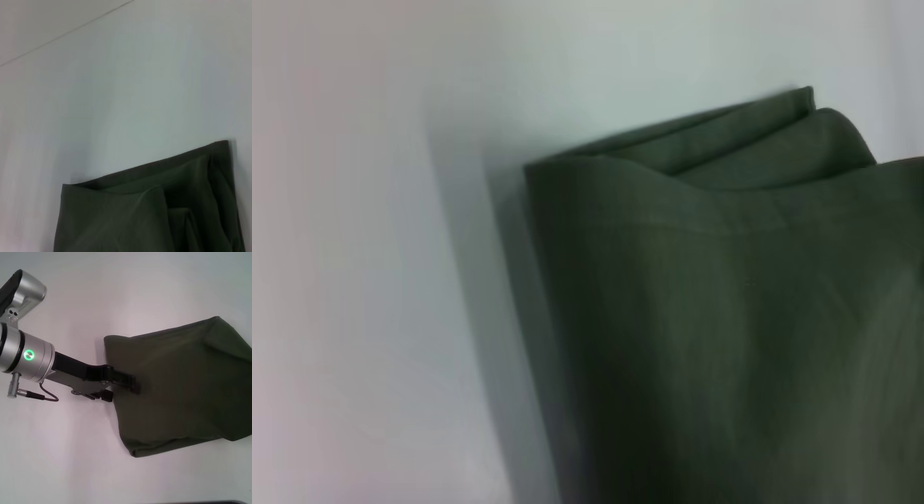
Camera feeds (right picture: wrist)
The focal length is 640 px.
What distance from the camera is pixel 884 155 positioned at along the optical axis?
454 millimetres

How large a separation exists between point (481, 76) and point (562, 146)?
0.121ft

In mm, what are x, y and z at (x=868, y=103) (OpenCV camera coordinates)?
(198, -105, 445)

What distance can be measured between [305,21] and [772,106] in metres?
0.23

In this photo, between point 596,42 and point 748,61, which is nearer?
point 596,42

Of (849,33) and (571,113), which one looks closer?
(571,113)

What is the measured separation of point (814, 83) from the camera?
374 mm

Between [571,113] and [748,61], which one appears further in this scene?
[748,61]

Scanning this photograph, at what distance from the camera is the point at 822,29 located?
15.62 inches

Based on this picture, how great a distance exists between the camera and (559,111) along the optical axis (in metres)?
0.21

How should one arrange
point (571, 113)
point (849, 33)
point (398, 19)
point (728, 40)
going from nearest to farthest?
point (398, 19), point (571, 113), point (728, 40), point (849, 33)

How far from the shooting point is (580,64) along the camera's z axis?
0.735 feet

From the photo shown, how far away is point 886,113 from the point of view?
1.543 ft

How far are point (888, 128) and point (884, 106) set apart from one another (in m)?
0.02

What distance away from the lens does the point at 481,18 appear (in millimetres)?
193

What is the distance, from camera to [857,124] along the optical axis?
0.42 m

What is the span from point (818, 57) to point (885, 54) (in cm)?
14.3

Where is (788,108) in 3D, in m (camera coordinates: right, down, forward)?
(0.109, -0.078, 0.339)

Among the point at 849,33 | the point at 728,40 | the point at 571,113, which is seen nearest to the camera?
the point at 571,113

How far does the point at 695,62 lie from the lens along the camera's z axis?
0.914 ft

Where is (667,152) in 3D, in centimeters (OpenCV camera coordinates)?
(3.5, -4.2, 25.7)

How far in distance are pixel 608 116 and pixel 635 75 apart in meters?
0.03

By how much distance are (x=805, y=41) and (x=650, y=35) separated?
6.29 inches
